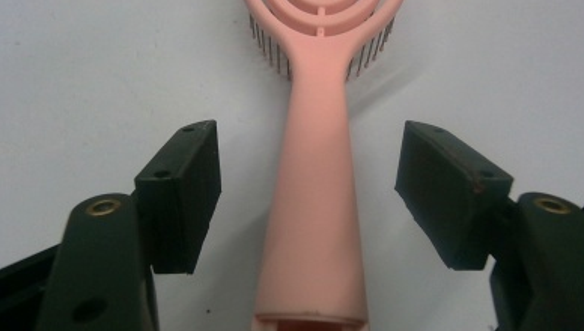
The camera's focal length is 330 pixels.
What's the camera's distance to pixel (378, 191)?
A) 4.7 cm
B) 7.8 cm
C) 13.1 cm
C)
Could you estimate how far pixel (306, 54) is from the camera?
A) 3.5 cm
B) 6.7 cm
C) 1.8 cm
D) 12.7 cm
D)
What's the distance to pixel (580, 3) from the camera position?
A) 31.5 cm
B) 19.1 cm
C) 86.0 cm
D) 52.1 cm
B)
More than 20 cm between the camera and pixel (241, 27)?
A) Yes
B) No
B)
